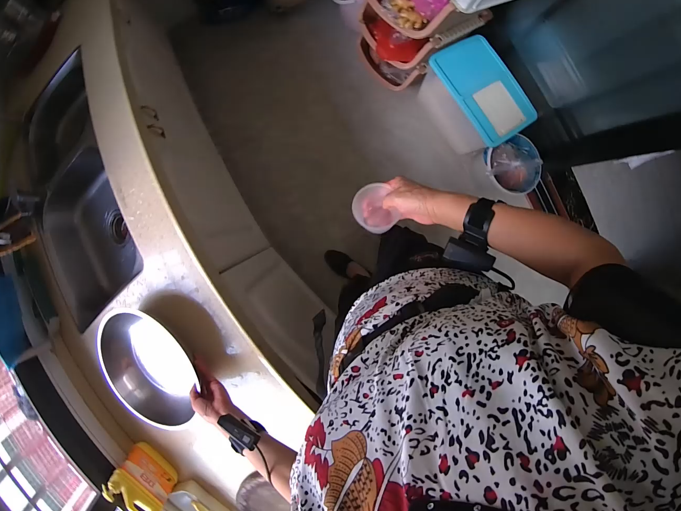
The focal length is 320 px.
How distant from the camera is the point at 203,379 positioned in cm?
59.8

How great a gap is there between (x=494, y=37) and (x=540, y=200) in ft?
2.581

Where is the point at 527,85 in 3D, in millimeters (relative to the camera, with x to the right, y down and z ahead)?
(701, -669, 974)

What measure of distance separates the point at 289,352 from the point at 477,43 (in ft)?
3.816

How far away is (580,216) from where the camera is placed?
1342mm

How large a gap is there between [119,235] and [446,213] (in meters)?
0.943

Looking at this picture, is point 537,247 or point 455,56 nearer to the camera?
point 537,247

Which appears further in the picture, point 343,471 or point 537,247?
point 537,247

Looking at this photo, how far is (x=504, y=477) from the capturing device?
0.124 m

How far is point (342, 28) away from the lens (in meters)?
1.228

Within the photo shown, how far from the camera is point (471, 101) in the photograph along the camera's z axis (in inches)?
36.86

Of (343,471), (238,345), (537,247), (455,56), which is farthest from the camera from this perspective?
(455,56)

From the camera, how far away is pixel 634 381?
0.096 metres

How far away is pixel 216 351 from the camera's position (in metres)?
0.597

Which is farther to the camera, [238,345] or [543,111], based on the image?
[543,111]

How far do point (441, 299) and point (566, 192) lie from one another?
1440 mm

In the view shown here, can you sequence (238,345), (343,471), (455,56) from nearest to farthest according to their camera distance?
1. (343,471)
2. (238,345)
3. (455,56)

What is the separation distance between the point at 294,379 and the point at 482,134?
3.109 feet

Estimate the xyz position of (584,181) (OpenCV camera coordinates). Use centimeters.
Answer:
(127.7, -38.2, 131.9)

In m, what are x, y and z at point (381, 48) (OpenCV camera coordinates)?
(0.100, -0.660, 0.878)

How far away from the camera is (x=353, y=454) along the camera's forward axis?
21.8cm

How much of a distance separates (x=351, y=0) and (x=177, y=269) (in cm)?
111.4

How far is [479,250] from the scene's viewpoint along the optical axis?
1.334ft
